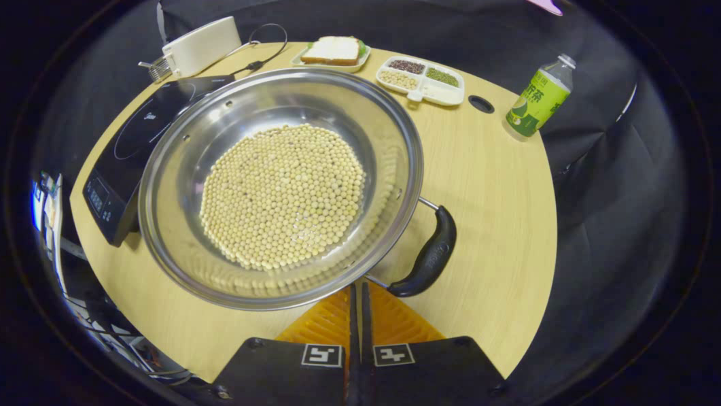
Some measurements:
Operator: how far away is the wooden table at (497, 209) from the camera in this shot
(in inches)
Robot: 9.2 in
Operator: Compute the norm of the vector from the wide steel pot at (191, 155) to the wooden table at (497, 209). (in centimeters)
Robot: 37.2 cm
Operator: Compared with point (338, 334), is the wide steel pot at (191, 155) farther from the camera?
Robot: yes
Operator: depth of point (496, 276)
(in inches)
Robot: 7.7 in
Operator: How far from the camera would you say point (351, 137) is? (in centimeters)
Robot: 21.3 cm
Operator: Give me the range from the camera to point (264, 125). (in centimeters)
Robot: 22.2 cm
